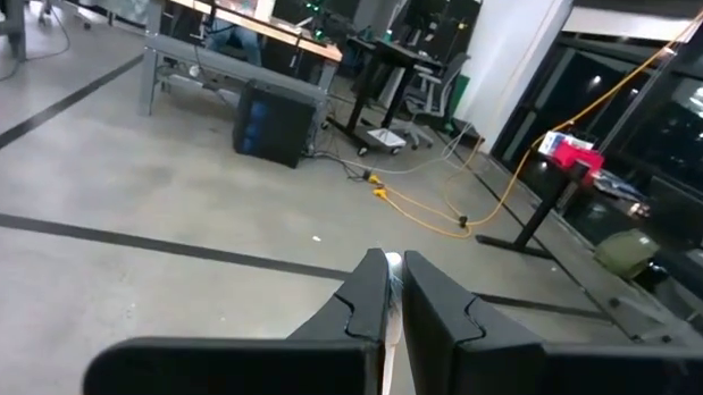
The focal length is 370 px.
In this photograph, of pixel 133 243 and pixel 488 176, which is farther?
pixel 488 176

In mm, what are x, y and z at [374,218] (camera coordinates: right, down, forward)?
(157, 146, 2534)

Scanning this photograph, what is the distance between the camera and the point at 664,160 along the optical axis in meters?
3.32

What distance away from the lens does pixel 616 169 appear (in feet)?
11.99

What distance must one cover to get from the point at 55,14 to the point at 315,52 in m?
3.16

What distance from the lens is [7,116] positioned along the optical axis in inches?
80.34

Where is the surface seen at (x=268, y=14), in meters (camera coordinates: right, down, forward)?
(-0.584, -1.291, 2.600)

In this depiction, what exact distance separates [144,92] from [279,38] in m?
1.02

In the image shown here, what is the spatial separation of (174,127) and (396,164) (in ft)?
6.46

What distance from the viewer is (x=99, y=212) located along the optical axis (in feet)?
5.44

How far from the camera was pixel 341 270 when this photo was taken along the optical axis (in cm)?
192.6

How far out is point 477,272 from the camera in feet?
7.95

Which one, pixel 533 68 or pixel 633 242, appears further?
pixel 533 68

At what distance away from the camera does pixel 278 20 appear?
8.881 feet

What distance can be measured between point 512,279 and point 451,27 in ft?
7.33

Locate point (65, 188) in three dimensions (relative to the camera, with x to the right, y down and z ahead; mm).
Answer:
(-1335, -39, 1716)

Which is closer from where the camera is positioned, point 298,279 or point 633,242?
point 298,279

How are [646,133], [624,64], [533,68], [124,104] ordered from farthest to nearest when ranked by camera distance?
[533,68]
[624,64]
[646,133]
[124,104]

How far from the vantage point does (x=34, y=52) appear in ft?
9.37

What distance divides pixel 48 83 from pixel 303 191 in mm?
1903

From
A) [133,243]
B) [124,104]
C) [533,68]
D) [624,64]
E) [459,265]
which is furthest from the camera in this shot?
[533,68]

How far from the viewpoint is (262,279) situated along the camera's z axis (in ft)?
5.46

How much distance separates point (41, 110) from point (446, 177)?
3.28 meters
